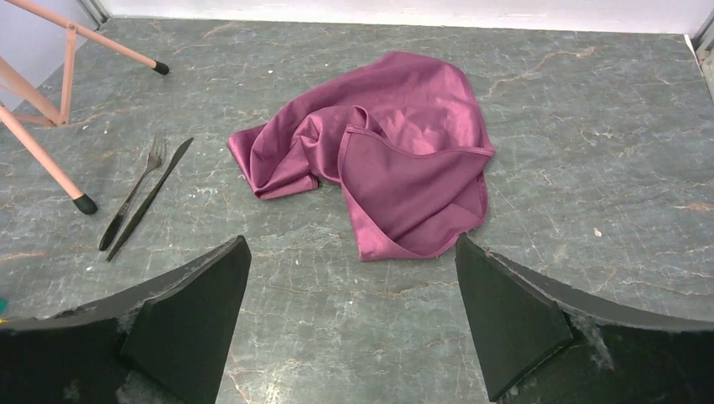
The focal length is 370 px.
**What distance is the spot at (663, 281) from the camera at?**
approximately 35.7 cm

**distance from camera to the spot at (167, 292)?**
approximately 8.9 cm

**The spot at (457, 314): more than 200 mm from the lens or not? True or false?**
true

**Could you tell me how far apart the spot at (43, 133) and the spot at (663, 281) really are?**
approximately 89.6 cm

